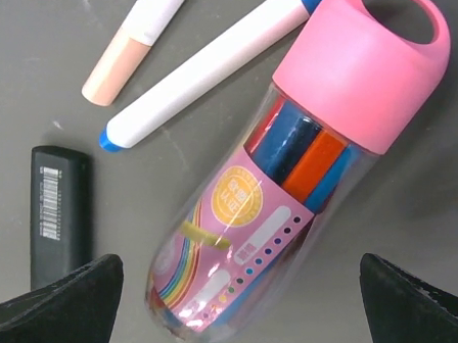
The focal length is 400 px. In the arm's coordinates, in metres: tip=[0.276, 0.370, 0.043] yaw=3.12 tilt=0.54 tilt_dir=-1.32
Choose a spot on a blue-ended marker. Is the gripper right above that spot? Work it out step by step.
Blue-ended marker: pixel (289, 6)
Where the gripper would land: (240, 262)
Offset right in the picture ≈ 0.013 m
Offset up in the picture ≈ 0.088 m
Picture right, in the arm's axes = (cos(yaw), sin(yaw)) = (cos(3.12), sin(3.12)) = (-1.000, 0.022)
Picture up, in the arm's axes = (-sin(yaw), cos(yaw)) = (-0.022, -1.000)
Move = offset right * picture right + offset up * picture up = 0.013 * (-1.000, 0.022) + 0.088 * (-0.022, -1.000) = (-0.015, -0.088) m
Goal = tip + move = (0.276, 0.370) + (-0.015, -0.088) = (0.261, 0.282) m
Length of the move = sqrt((-0.015)^2 + (-0.088)^2) = 0.089 m
Lined up (within 0.02 m)? 0.089 >= 0.02, so no
